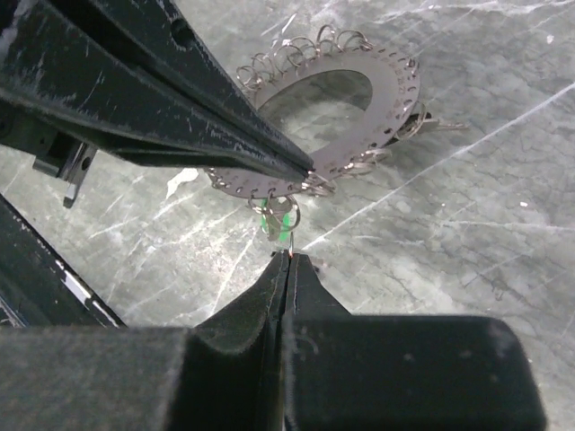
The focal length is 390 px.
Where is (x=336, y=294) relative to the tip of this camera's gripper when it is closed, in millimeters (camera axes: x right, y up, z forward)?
(32, -36, 119)

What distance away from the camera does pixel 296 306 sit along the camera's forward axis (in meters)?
0.090

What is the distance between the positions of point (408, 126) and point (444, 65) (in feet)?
0.308

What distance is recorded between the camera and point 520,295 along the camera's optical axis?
9.18 inches

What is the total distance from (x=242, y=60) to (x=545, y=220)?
24.3cm

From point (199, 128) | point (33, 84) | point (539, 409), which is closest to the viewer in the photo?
point (539, 409)

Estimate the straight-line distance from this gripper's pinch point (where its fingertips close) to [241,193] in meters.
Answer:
0.072

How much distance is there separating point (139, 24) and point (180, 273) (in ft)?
0.748

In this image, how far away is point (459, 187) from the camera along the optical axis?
24.9cm

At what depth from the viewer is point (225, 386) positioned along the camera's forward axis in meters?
0.049

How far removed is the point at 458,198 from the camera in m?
0.249

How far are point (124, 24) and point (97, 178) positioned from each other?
0.266 metres

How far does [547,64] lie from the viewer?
238 mm

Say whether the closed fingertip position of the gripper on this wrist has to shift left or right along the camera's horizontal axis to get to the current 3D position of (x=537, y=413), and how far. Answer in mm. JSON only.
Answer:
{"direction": "right", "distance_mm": 17}

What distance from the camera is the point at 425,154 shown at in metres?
0.257

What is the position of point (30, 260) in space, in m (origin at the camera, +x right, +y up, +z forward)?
(-0.226, -0.040, 0.353)

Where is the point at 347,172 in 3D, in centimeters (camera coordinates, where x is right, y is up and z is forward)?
(3.0, 2.1, 19.1)

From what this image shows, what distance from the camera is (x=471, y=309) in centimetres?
24.1

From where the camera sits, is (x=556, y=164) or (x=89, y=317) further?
(x=89, y=317)

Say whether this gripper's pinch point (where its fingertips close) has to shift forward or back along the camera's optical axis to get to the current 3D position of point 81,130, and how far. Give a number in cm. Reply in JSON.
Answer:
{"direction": "back", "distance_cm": 2.2}

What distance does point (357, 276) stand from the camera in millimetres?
265

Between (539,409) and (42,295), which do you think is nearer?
(539,409)

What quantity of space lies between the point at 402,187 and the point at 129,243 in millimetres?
220

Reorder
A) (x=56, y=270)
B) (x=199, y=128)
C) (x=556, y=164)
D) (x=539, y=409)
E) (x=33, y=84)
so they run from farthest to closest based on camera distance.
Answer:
(x=56, y=270), (x=556, y=164), (x=199, y=128), (x=33, y=84), (x=539, y=409)

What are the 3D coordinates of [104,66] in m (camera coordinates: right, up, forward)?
(-0.047, 0.038, 0.102)

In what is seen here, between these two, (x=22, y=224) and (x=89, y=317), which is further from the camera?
(x=22, y=224)

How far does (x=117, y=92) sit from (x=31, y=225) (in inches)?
12.32
